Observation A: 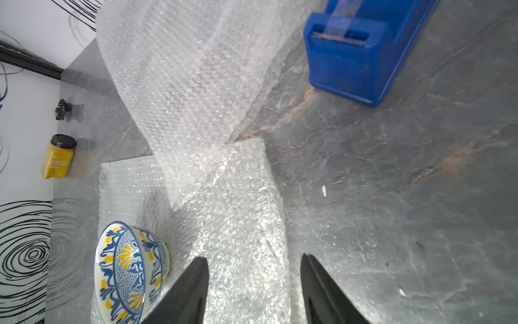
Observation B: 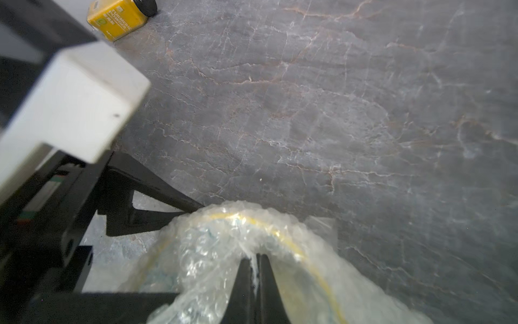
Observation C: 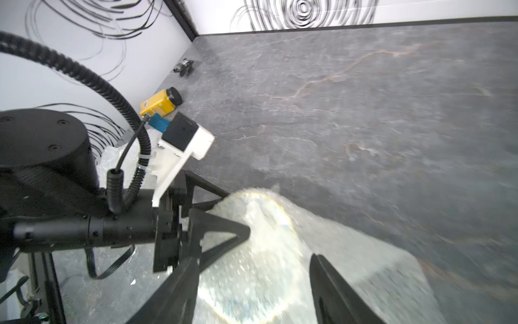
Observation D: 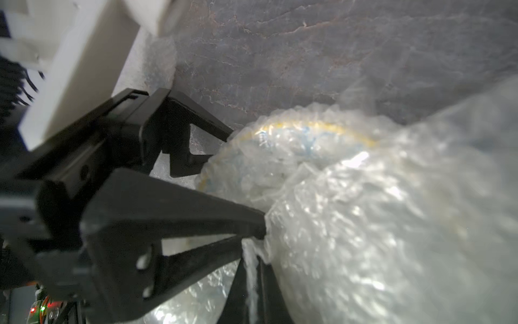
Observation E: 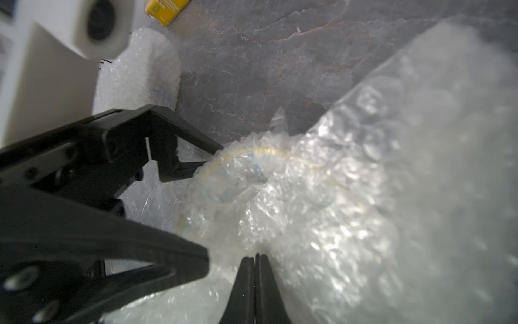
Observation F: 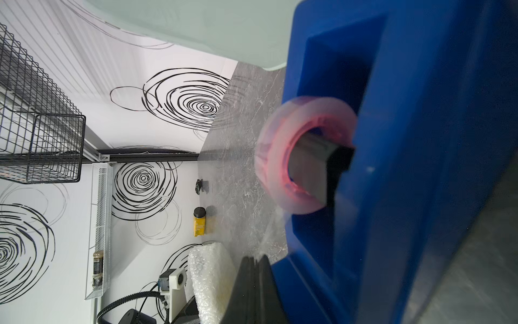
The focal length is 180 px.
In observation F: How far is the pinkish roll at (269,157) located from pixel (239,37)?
around 102 millimeters
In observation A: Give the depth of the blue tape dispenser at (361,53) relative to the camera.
around 100 millimeters
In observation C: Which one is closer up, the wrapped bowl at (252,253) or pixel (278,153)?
the wrapped bowl at (252,253)
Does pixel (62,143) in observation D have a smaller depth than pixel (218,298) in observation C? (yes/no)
yes
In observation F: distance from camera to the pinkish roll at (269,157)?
around 67 millimeters
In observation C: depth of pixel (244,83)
around 417 millimeters
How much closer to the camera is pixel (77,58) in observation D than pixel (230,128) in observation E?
121 millimeters
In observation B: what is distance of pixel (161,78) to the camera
around 251 millimeters
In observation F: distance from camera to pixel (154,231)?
around 817 millimeters
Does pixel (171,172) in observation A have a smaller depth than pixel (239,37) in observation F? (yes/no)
no
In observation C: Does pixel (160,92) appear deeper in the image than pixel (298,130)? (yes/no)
yes
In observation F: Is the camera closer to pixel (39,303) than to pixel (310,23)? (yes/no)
no
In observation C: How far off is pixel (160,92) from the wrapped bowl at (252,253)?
around 464 millimeters
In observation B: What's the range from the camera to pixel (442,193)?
around 118 millimeters
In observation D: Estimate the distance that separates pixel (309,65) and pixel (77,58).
around 148 millimeters
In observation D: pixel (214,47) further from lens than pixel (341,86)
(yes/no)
yes
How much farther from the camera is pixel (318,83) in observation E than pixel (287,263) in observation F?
26 millimeters
